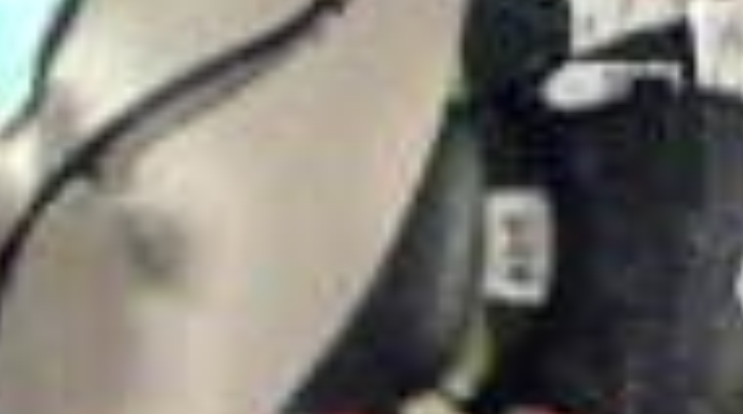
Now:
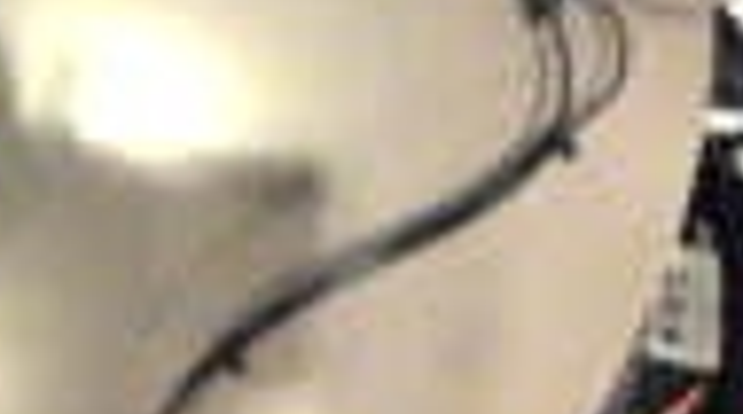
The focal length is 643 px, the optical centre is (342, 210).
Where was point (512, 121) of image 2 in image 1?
[282, 7]
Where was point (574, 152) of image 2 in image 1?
[331, 31]
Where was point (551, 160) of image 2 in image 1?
[310, 35]
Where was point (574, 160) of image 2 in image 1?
[339, 40]
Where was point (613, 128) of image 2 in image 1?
[374, 17]
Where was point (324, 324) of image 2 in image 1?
[138, 163]
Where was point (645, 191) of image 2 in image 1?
[406, 67]
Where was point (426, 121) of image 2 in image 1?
[213, 8]
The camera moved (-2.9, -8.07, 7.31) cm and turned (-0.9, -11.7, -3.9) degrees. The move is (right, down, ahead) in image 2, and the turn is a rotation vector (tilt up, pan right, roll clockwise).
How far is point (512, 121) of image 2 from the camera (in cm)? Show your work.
Same point in image 1: (282, 7)
Lens distortion: too large to triangulate
Estimated depth ≈ 28.1 cm
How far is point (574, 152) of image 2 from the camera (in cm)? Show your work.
Same point in image 1: (331, 31)
Lens distortion: too large to triangulate
Estimated depth ≈ 28.9 cm
